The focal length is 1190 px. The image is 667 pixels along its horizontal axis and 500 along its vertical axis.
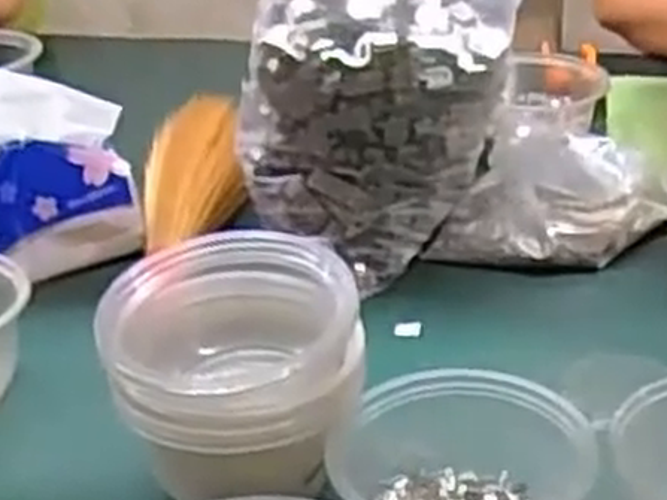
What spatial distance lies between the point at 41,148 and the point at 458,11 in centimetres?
27.6

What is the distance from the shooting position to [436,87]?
2.310 ft

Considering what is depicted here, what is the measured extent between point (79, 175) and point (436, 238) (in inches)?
9.12

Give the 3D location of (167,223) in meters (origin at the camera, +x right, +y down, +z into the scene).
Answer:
(-0.106, -0.017, 0.773)

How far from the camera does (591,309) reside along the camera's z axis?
71.8 centimetres

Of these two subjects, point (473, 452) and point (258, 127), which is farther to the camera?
point (258, 127)

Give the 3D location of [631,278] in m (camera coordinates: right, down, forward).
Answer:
(0.188, 0.018, 0.742)

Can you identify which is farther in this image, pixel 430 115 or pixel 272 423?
pixel 430 115

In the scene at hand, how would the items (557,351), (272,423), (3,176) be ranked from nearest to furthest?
(272,423) → (557,351) → (3,176)

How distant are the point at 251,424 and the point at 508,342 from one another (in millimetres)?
219

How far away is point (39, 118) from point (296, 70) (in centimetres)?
17.5

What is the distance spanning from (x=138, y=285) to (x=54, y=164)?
0.794 feet

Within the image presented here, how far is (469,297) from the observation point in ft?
2.421

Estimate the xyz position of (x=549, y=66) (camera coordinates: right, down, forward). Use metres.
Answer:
(0.177, -0.151, 0.966)

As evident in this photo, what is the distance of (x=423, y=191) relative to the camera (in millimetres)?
744

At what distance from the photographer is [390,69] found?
692 mm

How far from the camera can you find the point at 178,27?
2.011 meters

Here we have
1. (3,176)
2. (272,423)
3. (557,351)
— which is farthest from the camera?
(3,176)

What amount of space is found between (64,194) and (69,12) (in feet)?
4.412

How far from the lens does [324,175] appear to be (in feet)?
2.397

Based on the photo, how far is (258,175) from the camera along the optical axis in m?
0.746

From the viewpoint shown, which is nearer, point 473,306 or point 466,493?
point 466,493

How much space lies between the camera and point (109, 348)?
0.536 metres
